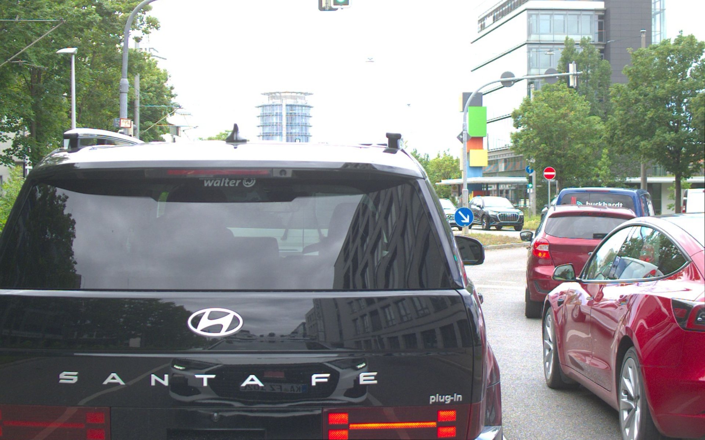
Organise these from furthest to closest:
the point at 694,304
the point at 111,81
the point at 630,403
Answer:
the point at 111,81 → the point at 630,403 → the point at 694,304

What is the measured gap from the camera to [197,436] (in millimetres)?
3755

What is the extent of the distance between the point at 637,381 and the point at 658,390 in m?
0.30

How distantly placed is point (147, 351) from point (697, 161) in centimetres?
6330

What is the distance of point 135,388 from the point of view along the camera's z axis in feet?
12.2

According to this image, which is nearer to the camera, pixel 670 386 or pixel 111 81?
pixel 670 386

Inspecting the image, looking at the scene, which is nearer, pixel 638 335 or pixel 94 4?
pixel 638 335

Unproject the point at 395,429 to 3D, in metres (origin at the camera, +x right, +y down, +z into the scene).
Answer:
(0.14, 0.64, 3.77)

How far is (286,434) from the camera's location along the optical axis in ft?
12.5

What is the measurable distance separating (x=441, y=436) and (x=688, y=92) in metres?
61.4

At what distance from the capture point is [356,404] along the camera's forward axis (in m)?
3.73

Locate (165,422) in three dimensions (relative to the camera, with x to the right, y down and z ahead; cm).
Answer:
(-54, 60, 369)

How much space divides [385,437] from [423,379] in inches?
8.2

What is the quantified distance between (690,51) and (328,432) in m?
63.0

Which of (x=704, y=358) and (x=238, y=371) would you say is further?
(x=704, y=358)

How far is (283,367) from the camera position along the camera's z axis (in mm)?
3685

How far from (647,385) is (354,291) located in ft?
12.1

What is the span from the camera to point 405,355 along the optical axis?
377 cm

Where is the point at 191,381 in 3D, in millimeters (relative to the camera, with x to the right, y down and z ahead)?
(-479, 498, 3804)

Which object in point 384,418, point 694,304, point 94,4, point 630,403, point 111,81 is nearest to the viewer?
point 384,418

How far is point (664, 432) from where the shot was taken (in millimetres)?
6763

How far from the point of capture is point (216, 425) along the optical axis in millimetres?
3791

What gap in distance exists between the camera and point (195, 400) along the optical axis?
145 inches
